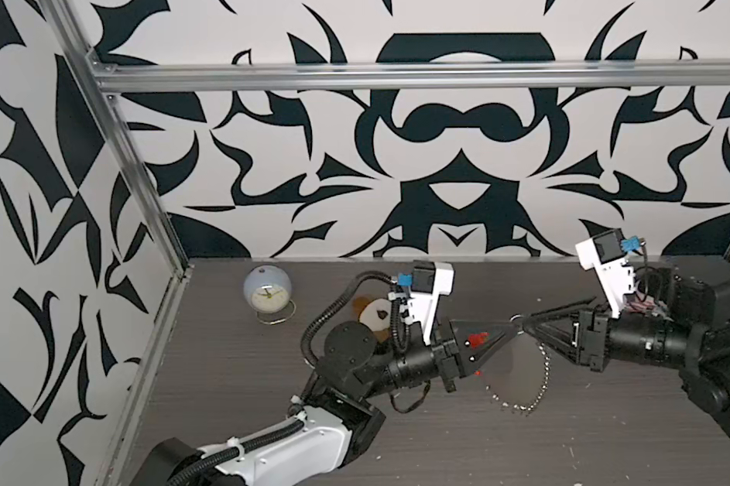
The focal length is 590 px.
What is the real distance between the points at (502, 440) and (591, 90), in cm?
61.6
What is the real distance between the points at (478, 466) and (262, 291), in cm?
51.0
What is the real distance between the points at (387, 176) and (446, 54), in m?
0.259
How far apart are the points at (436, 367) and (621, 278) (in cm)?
22.5
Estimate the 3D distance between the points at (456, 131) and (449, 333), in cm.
53.7
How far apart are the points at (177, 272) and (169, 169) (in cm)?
24.7
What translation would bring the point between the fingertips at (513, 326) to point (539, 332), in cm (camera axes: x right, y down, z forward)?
2.5, 0.6, -3.2
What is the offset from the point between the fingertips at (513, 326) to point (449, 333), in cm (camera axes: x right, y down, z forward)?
-7.9, 0.7, -4.1
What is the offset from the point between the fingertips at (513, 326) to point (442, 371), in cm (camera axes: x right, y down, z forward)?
-8.7, 5.1, -4.2
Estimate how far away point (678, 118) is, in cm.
104.3
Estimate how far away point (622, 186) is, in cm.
116.6
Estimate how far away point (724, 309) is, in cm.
55.4
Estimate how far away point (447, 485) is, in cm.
93.1
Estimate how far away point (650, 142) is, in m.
1.085
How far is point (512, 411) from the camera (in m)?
0.841
